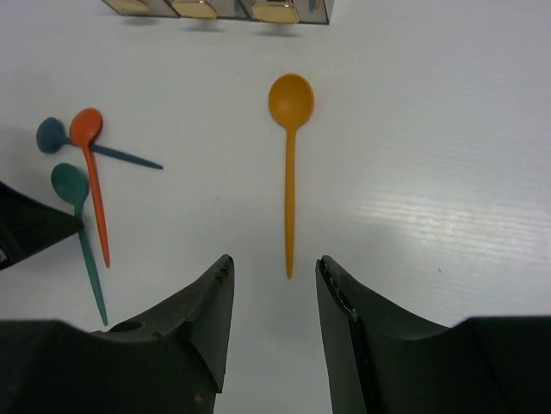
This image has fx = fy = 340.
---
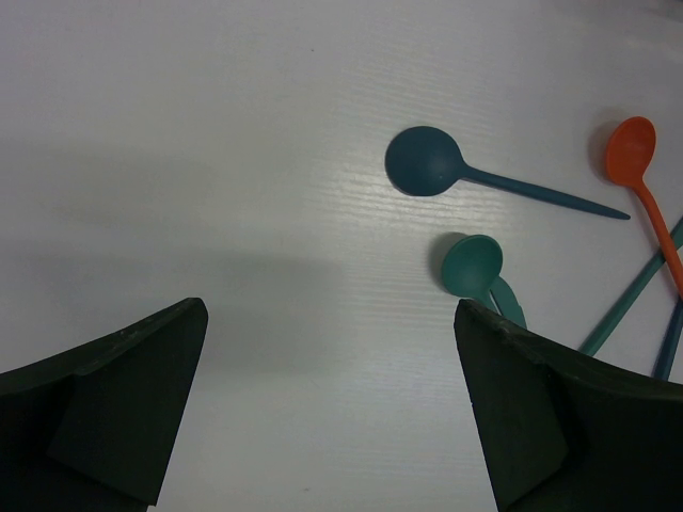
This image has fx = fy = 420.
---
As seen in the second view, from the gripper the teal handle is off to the right.
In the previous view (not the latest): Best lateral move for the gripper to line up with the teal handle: left.
